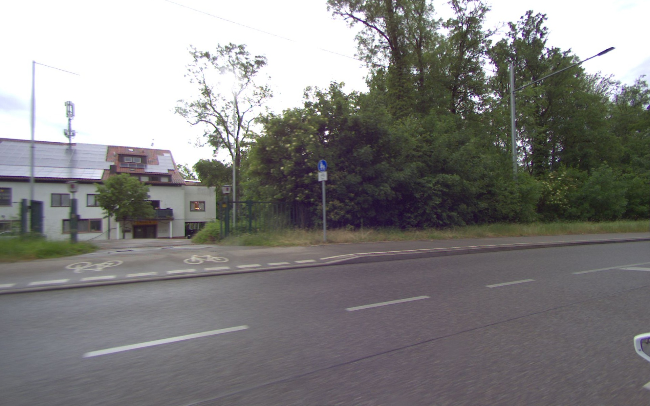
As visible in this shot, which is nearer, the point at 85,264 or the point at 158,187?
the point at 85,264

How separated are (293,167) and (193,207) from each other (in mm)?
36582

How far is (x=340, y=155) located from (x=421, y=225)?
554cm

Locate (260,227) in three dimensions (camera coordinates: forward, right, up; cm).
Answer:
(1424, -285, -91)

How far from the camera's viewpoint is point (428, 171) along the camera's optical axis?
60.8 feet

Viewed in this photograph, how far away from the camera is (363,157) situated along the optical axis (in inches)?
558

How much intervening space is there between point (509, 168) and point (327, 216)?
12.5 metres

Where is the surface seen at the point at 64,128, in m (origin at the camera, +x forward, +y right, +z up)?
(50.65, -39.91, 11.26)

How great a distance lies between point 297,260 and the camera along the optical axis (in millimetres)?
7894

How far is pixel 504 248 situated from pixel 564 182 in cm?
2525

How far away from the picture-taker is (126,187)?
1022 inches

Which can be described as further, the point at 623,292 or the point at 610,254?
the point at 610,254

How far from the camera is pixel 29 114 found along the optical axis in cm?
1097

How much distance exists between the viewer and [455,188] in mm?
17048

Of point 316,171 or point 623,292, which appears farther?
point 316,171

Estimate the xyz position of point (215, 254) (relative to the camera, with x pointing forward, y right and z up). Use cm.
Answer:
(851, -287, -120)

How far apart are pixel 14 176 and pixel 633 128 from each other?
7133cm

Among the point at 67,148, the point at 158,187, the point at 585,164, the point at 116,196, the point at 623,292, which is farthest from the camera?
the point at 67,148

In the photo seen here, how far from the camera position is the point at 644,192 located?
27.0 meters

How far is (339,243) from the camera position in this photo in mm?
11115

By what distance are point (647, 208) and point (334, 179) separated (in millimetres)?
28975

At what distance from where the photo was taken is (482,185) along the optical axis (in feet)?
63.6

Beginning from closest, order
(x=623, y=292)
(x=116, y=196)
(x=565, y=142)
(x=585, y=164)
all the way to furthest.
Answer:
1. (x=623, y=292)
2. (x=116, y=196)
3. (x=585, y=164)
4. (x=565, y=142)
